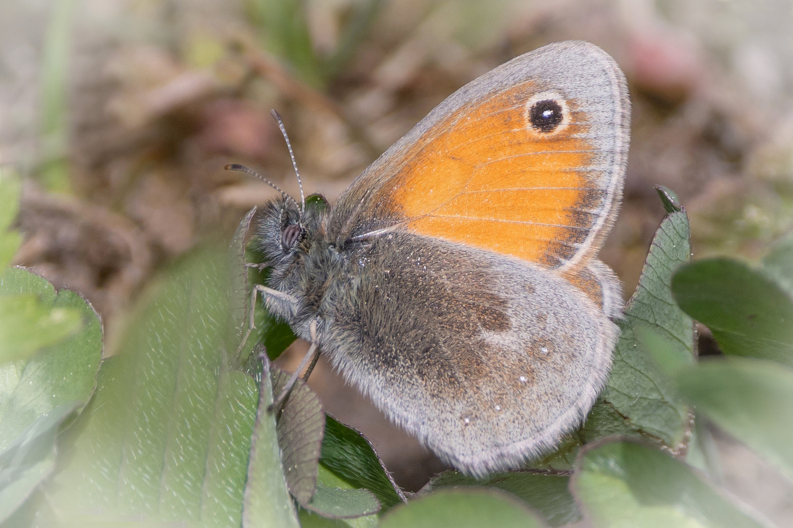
How far is the butterfly @ (473, 259) from where the picture was taken?
A) 46 mm
B) 70 mm
A
Depth reading at pixel (395, 192)?
A) 47 mm
B) 101 mm
C) 216 mm
D) 463 mm
A
Let me check the distance from the butterfly @ (473, 259) to pixel (555, 336). In millimeters, please.
6 mm
distance camera pixel (329, 225)
A) 29 mm
B) 49 mm
C) 81 mm
D) 17 mm
B
From this vantage point, how far off is pixel (515, 264)?
A) 46 mm
B) 16 mm
C) 27 mm
D) 77 mm
A
Find the depth of pixel (555, 336).
A) 43 mm
B) 71 mm
C) 117 mm
A
